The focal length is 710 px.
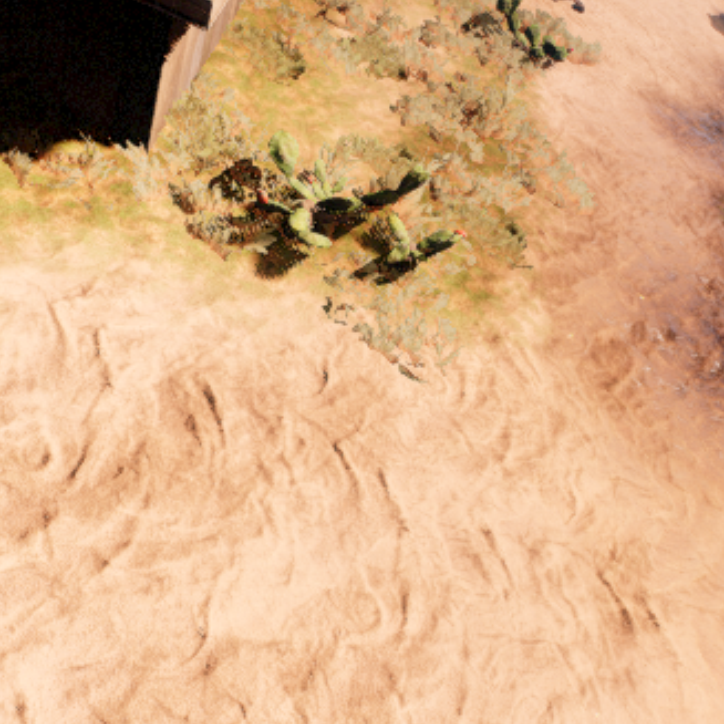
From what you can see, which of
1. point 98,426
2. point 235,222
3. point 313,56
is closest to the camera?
point 98,426

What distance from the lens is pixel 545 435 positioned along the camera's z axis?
3.85 m

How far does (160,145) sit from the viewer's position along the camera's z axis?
4.23m

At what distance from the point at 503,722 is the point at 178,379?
195 cm

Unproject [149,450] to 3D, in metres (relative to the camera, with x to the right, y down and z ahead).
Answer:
(-0.86, 0.37, 2.84)

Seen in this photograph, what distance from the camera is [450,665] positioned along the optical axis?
8.85ft

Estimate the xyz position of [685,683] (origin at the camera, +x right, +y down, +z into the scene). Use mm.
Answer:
(1434, 1432, 3053)

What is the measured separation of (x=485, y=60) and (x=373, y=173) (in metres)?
2.91

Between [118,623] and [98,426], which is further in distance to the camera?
[98,426]

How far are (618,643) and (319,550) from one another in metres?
1.43

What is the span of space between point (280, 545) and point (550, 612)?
124 cm

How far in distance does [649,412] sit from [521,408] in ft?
3.23

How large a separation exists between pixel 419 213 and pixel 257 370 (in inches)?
75.7

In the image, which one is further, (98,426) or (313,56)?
(313,56)

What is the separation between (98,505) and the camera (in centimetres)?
261

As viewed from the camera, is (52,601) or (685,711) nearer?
(52,601)

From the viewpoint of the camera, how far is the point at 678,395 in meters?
4.59

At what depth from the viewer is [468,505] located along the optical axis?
10.8 feet

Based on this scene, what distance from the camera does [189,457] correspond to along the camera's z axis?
290 centimetres

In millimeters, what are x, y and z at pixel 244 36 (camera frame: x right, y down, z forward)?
(-853, -2340, 5328)

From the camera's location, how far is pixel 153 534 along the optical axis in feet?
8.56

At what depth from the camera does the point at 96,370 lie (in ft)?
9.92

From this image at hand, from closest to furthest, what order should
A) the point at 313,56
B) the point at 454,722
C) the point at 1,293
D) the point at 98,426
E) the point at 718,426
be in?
1. the point at 454,722
2. the point at 98,426
3. the point at 1,293
4. the point at 718,426
5. the point at 313,56
